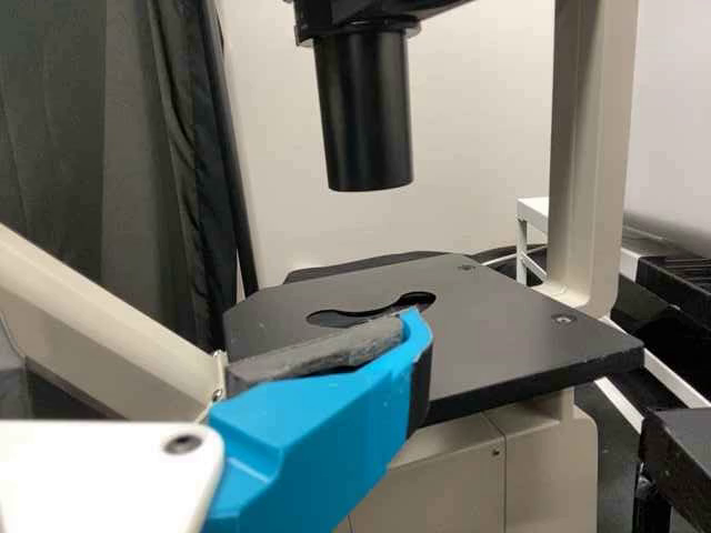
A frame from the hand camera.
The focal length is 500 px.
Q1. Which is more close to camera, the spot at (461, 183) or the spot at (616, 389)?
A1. the spot at (616, 389)

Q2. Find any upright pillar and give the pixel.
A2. (593, 144)

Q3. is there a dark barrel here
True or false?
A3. true

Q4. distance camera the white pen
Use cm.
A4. can't see any white pen

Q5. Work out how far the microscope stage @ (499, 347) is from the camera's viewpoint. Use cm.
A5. around 23.2 centimetres

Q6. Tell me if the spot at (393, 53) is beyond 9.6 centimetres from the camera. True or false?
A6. true

